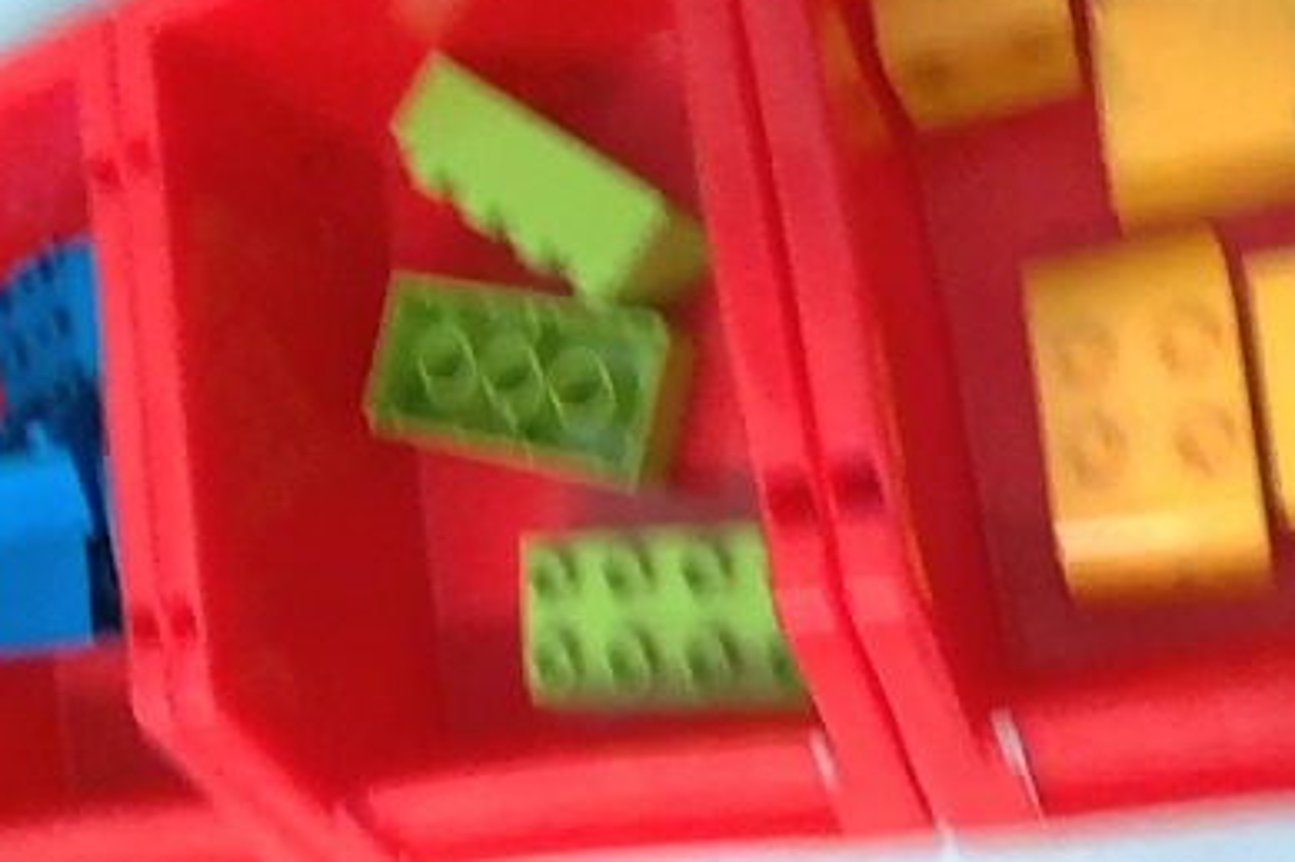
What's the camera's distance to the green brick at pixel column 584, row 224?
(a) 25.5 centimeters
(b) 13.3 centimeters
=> (a)
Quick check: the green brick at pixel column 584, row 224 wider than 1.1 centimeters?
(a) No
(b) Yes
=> (b)
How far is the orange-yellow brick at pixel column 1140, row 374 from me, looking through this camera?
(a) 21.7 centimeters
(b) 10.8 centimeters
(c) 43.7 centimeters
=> (a)
